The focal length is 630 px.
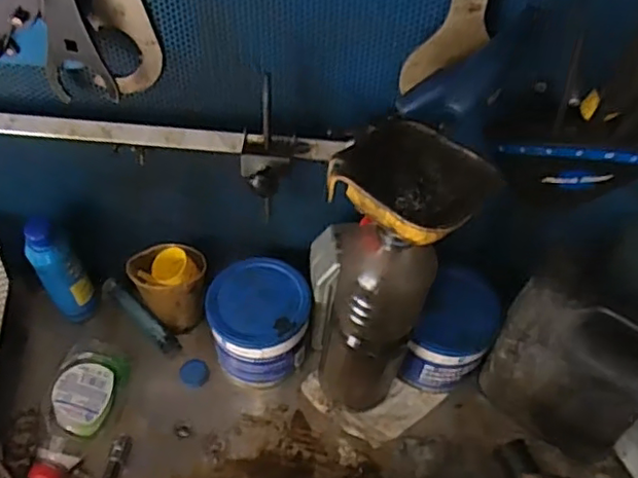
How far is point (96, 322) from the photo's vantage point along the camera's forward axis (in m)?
0.712

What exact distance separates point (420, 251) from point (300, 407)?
250 mm

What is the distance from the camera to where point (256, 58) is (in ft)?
1.659

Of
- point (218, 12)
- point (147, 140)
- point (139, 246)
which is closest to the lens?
point (218, 12)

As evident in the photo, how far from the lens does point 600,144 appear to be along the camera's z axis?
482 mm

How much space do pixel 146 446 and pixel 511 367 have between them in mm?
365

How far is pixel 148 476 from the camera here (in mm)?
599

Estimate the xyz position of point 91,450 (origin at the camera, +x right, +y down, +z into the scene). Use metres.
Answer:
(-0.226, 0.210, 0.603)

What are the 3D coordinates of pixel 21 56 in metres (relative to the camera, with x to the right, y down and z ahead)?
(-0.241, -0.149, 0.492)

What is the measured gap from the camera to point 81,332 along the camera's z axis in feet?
2.302

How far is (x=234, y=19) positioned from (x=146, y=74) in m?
0.088

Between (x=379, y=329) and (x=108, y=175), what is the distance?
30.7 centimetres

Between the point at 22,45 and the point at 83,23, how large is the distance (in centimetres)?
6.7

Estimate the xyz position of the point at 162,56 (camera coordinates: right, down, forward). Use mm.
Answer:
(-127, -148, 501)

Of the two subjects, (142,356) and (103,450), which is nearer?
(103,450)

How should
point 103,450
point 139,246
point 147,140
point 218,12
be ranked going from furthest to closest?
point 139,246
point 103,450
point 147,140
point 218,12

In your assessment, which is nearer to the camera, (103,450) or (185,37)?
(185,37)

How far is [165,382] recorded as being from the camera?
66.8cm

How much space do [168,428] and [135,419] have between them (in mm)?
37

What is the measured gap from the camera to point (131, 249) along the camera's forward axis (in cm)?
67.7

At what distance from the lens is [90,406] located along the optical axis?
594 mm

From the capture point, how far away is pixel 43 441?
58.3 cm
